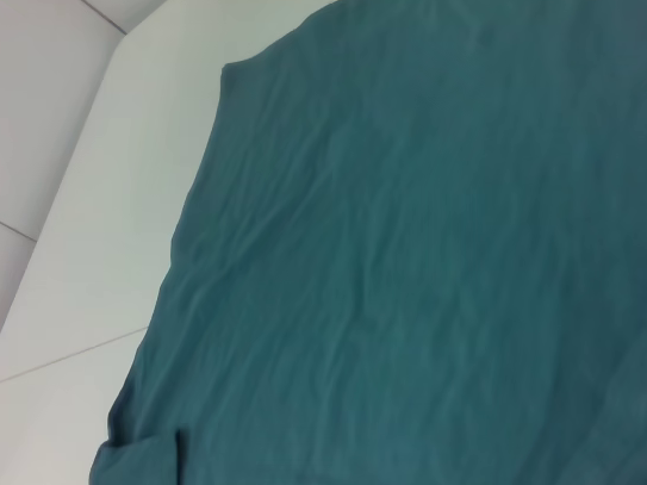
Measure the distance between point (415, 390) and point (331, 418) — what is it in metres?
0.06

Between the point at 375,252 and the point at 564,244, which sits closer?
the point at 564,244

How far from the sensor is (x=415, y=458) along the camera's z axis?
35.4 cm

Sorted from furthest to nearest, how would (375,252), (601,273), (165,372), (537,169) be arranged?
1. (165,372)
2. (375,252)
3. (537,169)
4. (601,273)

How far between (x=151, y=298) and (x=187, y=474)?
0.21 meters

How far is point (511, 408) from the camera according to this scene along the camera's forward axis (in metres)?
0.33

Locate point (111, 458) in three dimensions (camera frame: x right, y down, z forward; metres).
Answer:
(-0.158, 0.161, 0.544)

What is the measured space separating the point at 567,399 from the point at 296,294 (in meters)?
0.22

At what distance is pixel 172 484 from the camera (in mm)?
479

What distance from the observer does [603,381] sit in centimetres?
30.5

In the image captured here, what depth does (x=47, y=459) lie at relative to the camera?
640 millimetres

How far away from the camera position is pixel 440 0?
559mm

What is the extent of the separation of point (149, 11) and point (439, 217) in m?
0.84

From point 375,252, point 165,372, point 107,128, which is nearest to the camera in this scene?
point 375,252

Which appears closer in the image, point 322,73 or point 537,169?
point 537,169

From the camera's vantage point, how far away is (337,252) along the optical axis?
48.6 centimetres

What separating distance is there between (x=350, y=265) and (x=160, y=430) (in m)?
0.19

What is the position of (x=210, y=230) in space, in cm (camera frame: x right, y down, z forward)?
(-9.8, -1.0, 62.9)

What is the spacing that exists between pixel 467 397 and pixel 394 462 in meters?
0.05

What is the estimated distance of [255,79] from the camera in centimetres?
73.6

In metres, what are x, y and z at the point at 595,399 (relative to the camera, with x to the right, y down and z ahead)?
(0.115, 0.066, 0.303)

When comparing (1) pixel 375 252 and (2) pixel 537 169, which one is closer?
(2) pixel 537 169

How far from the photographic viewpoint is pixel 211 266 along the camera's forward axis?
59.4cm
